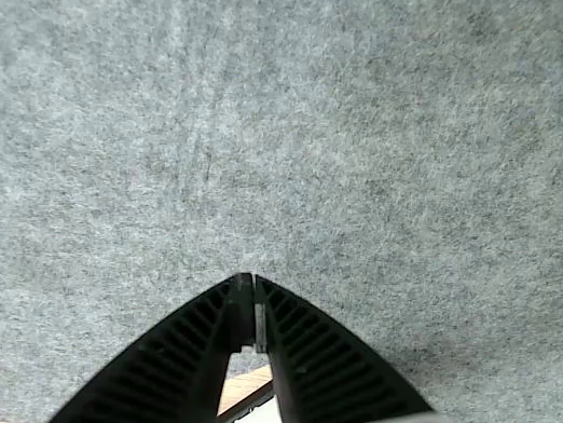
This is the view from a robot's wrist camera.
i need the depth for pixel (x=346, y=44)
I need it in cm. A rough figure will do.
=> 17 centimetres
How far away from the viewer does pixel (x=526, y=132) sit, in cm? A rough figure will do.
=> 19 centimetres
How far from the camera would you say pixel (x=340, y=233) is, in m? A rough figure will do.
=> 0.22 metres
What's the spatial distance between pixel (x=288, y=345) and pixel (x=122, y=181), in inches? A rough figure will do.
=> 5 inches
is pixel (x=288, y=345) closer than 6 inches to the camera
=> yes
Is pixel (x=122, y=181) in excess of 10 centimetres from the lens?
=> yes
